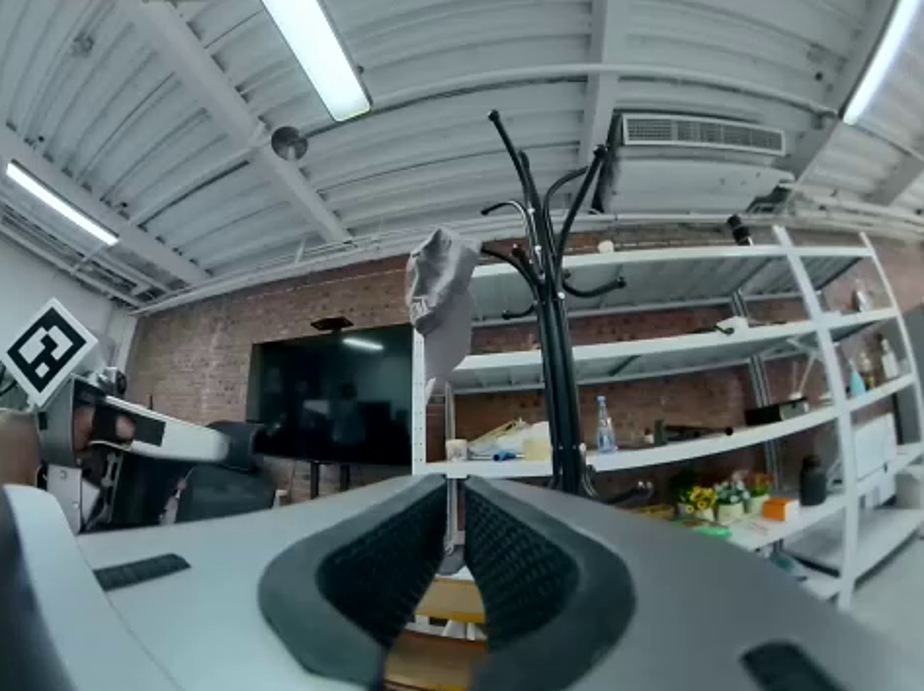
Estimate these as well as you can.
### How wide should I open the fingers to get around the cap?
about 4.2 inches

